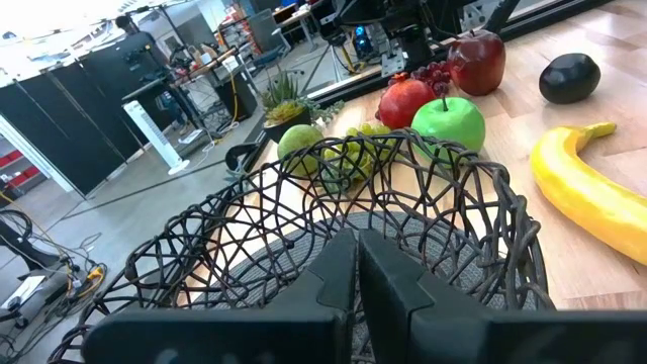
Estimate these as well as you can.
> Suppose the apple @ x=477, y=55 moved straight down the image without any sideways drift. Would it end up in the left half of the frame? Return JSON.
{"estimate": "no"}
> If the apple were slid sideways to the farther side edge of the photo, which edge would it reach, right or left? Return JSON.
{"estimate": "left"}
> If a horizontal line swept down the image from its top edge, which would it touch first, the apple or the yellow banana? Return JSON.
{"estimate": "the apple"}
